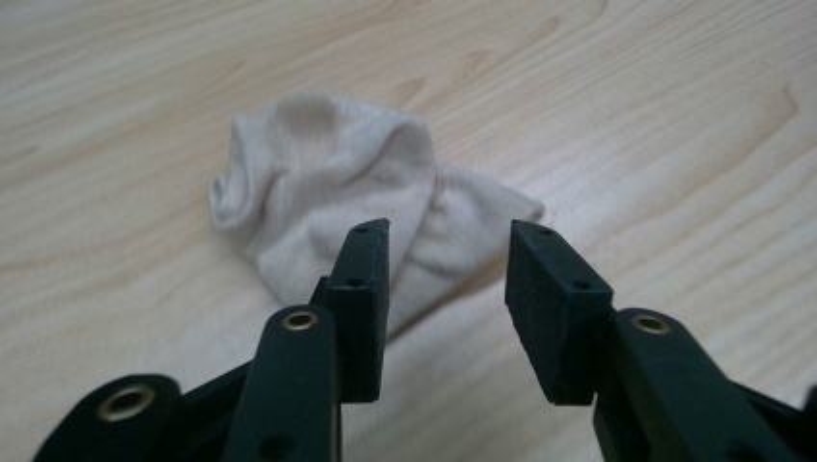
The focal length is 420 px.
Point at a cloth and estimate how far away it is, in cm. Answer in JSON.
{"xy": [332, 166], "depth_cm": 13.8}
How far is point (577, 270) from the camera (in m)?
0.078
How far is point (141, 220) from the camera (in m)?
0.164
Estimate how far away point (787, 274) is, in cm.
14.2
